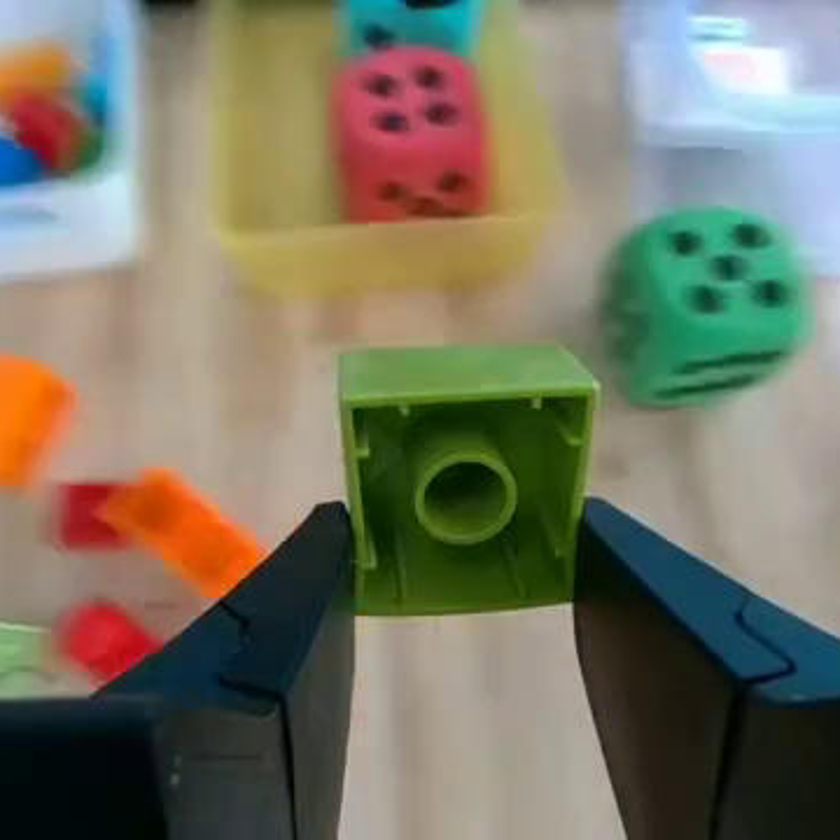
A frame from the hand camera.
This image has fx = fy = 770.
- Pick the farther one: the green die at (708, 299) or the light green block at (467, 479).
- the green die
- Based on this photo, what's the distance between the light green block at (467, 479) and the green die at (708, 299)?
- 29.5 centimetres
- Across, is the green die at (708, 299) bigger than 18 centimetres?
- no
